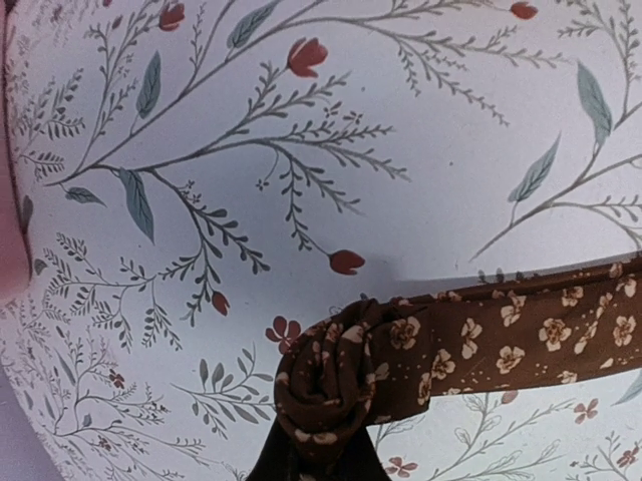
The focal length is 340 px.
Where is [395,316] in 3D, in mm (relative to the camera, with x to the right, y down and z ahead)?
(22, 23, 93)

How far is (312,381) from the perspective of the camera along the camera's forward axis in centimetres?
7.3

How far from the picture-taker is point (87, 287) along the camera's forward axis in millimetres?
167

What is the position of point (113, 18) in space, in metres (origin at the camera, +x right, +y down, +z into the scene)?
(-0.111, -0.118, 0.137)

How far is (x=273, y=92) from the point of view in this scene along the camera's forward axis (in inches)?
4.60

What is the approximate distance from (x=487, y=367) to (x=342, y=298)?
0.057m

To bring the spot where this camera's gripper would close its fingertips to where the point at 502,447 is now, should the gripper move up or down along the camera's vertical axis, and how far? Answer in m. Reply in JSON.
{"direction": "down", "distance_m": 0.036}

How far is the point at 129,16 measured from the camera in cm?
13.3

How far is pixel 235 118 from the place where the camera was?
123mm

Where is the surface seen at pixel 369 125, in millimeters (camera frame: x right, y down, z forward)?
(17, -37, 109)

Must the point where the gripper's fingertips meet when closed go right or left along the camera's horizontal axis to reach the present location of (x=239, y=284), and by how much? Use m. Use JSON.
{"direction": "left", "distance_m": 0.032}

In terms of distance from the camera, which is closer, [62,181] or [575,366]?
[575,366]

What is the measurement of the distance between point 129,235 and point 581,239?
0.189 meters

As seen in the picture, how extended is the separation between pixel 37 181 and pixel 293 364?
216 mm

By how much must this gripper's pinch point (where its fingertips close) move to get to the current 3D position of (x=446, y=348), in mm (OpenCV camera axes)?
(42, -15, 8)

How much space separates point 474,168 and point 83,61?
0.206 metres

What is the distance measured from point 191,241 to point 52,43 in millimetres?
182

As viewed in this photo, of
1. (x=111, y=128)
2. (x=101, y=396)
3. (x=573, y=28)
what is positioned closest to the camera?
(x=573, y=28)

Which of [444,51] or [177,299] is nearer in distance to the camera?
[444,51]

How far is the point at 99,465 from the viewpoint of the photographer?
0.700 ft

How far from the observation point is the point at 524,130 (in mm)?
93

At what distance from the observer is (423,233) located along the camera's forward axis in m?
0.109

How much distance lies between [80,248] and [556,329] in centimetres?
22.9

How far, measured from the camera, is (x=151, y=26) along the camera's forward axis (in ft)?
0.426

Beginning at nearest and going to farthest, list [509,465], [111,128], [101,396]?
[509,465], [111,128], [101,396]

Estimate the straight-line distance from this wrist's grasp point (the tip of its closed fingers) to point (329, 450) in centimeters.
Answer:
3.2

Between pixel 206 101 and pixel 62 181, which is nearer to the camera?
pixel 206 101
